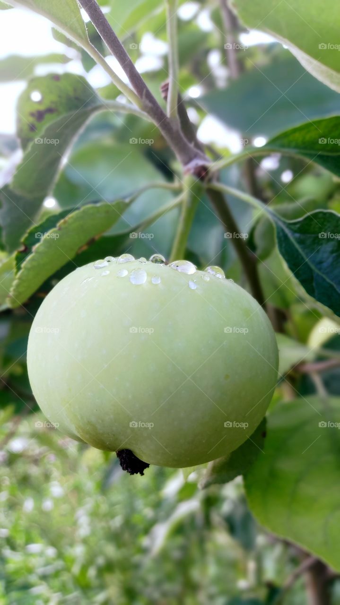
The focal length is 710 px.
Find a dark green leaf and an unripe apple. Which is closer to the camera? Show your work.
Dark green leaf: at (62, 245), depth: about 19.9 cm
Unripe apple: at (153, 360), depth: about 15.8 cm
Depths: 15.8 < 19.9
Answer: unripe apple
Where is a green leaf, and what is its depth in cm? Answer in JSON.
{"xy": [50, 129], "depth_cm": 21.0}
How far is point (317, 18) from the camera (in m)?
0.201
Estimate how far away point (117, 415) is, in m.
0.162
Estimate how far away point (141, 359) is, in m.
0.159
